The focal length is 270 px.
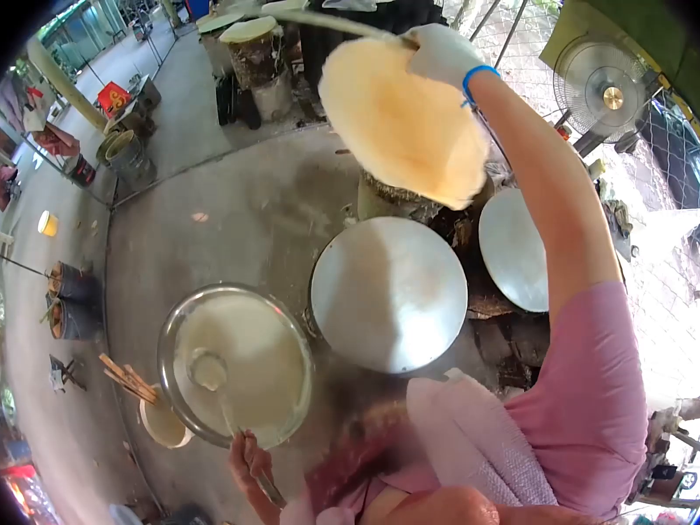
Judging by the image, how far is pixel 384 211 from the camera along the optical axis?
955 mm

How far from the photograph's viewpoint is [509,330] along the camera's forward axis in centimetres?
107.5

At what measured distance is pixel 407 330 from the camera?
0.621 m

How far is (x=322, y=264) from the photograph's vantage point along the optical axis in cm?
66.5

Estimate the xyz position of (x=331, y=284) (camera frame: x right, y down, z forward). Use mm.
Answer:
(-44, 54, 649)

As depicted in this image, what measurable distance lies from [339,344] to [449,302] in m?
0.292

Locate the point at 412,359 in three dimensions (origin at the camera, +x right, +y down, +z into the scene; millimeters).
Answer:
(150, 233, 604)

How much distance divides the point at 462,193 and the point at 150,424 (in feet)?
4.472

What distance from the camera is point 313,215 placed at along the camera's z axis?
5.057 feet

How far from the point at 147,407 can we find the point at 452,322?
1183 mm

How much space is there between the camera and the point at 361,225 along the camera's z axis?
2.247 feet

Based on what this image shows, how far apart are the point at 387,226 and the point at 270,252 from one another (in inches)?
37.78

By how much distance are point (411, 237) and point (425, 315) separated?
20.4 centimetres

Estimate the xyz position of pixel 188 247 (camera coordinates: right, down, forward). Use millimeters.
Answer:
(-1059, -112, 1538)

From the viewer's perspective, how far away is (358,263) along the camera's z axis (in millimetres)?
658

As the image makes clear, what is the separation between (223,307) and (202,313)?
0.091 m

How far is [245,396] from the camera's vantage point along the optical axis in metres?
0.684

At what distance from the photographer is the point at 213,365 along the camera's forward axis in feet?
1.473
